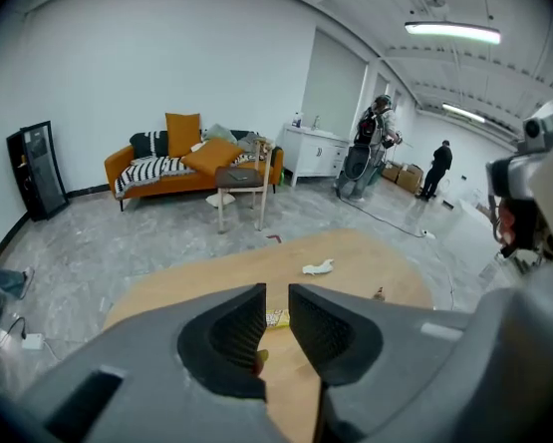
**What margin of depth does the point at <287, 87> have over the yellow wrapper at <277, 318>?**
around 129.6 cm

**For my depth test, please say which of the white tissue at <316, 269> and the orange sofa at <174, 186> is the farther object.**
the orange sofa

**How far apart are the orange sofa at <174, 186> and the point at <362, 181> in real space, point to point?**
around 222.6 cm

